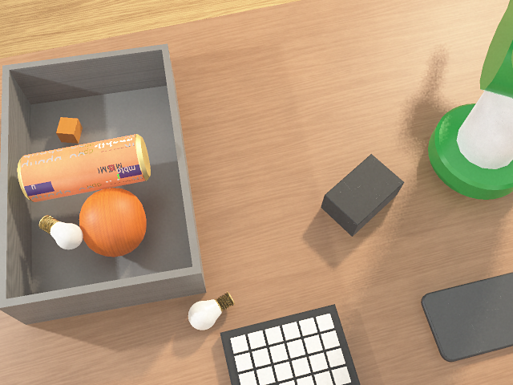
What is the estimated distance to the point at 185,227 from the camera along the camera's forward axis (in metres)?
0.640

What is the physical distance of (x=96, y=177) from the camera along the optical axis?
578mm

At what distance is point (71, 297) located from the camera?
53.6 centimetres

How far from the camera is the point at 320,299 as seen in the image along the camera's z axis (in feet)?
1.994

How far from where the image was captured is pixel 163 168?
2.211 feet

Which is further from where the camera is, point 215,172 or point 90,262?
point 215,172

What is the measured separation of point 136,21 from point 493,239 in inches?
53.67

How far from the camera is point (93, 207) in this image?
568 millimetres

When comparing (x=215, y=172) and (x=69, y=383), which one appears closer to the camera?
(x=69, y=383)

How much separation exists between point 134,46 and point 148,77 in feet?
0.272

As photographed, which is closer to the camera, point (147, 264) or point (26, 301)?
point (26, 301)

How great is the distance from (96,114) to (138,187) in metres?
0.125

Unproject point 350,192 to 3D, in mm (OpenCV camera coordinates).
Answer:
(110, 0, 626)

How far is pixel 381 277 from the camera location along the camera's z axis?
0.620 m

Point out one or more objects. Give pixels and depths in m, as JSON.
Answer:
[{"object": "box", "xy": [361, 194], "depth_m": 0.625}]

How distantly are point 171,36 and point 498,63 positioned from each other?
453 mm

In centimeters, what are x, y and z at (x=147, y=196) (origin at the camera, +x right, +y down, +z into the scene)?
(-13.4, 0.5, 65.6)

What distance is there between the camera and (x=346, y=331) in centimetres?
59.3
